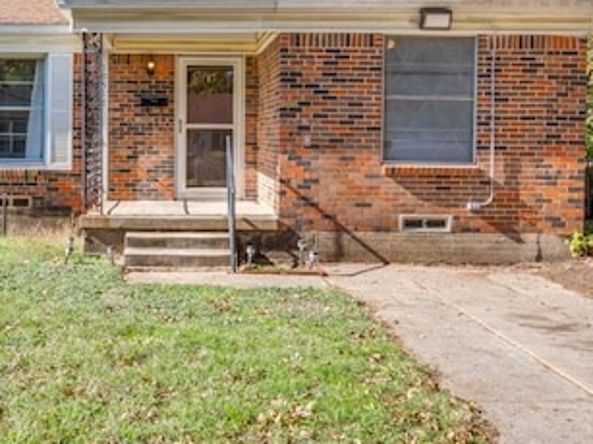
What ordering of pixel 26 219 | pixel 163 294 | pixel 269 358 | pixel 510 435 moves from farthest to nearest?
1. pixel 26 219
2. pixel 163 294
3. pixel 269 358
4. pixel 510 435

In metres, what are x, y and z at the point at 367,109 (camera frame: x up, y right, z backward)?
(1.34, 0.82, -8.82)

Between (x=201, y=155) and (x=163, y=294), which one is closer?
(x=163, y=294)

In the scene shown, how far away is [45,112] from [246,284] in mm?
4744

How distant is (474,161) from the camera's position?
9.13 meters

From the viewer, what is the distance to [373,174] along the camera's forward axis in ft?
29.2

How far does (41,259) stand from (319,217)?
3.28 meters

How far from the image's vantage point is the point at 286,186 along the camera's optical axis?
343 inches

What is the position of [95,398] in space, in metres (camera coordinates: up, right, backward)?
(-0.97, -1.10, -4.00)

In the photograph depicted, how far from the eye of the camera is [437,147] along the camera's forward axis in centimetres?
912

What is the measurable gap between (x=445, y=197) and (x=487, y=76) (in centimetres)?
152

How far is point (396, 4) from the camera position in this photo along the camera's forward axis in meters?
8.57

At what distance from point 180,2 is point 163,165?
2966mm

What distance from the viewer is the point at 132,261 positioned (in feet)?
27.0

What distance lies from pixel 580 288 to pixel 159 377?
5042mm

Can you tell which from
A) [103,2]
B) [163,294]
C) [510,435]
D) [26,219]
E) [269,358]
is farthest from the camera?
[26,219]

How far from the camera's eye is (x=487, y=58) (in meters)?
9.00

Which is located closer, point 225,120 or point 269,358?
point 269,358

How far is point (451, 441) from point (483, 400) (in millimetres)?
779

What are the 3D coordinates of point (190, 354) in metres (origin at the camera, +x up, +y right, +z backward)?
(-0.87, -0.71, -4.90)

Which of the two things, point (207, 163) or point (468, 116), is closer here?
point (468, 116)

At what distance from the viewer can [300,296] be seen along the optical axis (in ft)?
22.8

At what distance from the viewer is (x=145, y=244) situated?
8454 mm
